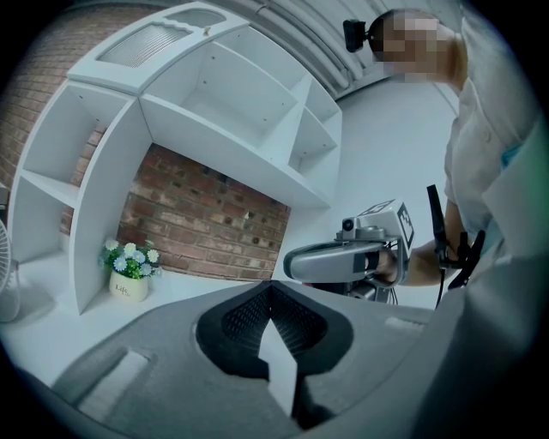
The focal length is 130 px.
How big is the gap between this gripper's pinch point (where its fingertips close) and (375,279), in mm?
128

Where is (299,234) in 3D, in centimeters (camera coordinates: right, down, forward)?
(13.3, 7.8, 61.3)

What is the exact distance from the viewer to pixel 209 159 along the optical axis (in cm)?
39.3

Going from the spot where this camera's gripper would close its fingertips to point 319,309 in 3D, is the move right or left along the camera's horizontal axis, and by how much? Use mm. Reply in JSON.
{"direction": "right", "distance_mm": 19}

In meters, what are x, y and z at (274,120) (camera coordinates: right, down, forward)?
(0.012, -0.449, 0.510)

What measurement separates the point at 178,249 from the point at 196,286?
0.167m

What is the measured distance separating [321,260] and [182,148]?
50.6 centimetres

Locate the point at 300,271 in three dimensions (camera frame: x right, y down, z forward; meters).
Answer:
(0.025, 0.048, 0.110)

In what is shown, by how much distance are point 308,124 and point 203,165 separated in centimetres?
49.3

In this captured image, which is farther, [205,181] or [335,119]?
[335,119]

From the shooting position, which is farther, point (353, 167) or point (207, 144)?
point (353, 167)

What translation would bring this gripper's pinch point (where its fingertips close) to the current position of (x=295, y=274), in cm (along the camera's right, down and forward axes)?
(1.3, -0.2, 0.0)

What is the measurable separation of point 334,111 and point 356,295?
0.940m

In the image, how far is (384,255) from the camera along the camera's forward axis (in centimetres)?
12.1

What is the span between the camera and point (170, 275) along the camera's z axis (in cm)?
37.3

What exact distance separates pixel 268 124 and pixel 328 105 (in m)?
0.416

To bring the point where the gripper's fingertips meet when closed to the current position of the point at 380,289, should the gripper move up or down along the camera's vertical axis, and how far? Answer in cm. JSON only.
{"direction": "down", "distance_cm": 3.4}

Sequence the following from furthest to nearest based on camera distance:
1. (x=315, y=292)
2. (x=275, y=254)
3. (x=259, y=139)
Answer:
(x=275, y=254), (x=259, y=139), (x=315, y=292)

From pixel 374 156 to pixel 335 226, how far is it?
0.559 metres

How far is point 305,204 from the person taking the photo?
1.919 feet

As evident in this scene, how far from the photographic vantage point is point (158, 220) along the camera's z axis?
0.409 metres

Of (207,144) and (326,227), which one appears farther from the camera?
(326,227)

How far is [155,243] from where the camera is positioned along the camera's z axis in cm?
40.3

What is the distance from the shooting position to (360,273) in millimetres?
108

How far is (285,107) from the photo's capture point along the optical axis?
43.4 centimetres

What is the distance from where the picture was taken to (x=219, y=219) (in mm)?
554

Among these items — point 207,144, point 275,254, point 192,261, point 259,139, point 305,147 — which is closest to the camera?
point 207,144
